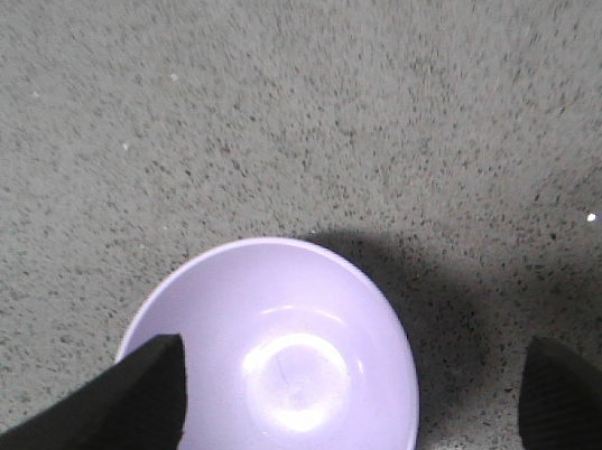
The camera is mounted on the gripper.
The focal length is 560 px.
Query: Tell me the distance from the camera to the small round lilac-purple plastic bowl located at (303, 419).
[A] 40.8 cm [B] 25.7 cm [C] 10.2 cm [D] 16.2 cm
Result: B
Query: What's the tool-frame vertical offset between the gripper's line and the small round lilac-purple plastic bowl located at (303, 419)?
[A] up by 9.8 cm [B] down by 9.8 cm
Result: B
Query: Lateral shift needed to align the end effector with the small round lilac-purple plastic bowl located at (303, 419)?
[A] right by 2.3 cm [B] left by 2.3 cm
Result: B
